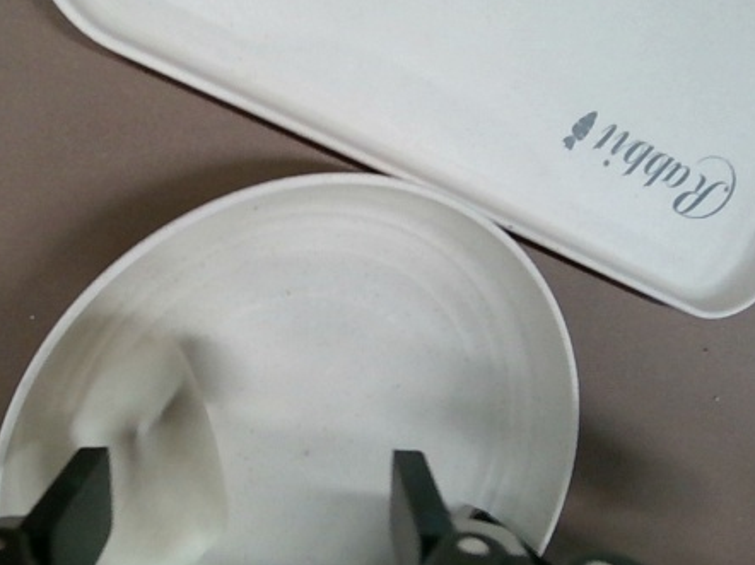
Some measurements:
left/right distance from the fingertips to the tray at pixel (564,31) Approximately 10.4 cm right.
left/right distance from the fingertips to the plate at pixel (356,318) Approximately 3.2 cm right.
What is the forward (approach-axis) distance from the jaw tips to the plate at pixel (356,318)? 6.4 cm more.
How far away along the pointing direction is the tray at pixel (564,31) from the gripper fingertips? The tray at pixel (564,31): 7.2 cm.
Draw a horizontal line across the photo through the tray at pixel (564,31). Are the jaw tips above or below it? In the photo, the jaw tips are below the tray at pixel (564,31).
